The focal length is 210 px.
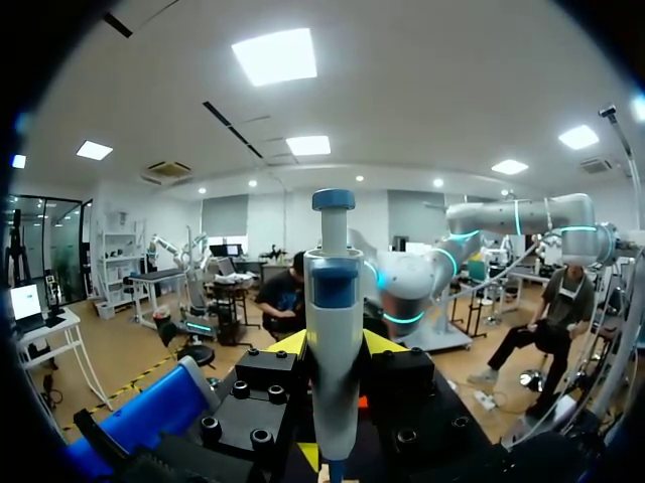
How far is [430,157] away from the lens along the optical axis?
3185 mm

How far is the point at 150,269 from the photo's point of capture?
137.20 inches

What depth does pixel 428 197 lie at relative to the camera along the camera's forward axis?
5.33m

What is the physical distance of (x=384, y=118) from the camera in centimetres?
214.1

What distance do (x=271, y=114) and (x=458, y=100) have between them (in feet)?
6.68

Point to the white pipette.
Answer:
(333, 292)

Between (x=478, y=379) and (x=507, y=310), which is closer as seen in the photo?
(x=478, y=379)

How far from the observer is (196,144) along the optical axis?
2.29 m

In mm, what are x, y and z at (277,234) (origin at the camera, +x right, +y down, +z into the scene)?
(-1427, -435, 5404)

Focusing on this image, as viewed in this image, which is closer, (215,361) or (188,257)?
(215,361)

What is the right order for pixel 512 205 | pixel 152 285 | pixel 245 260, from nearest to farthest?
pixel 512 205 < pixel 152 285 < pixel 245 260

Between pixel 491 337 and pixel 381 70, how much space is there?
3171mm

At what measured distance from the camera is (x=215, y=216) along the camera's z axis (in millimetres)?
5439

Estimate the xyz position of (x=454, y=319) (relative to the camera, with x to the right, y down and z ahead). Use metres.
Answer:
(1.875, 1.052, 2.824)

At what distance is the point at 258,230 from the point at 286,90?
425.8cm

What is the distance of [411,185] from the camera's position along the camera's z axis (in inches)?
191.15

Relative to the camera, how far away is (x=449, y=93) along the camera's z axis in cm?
143.2

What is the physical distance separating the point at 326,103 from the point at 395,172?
8.038 ft
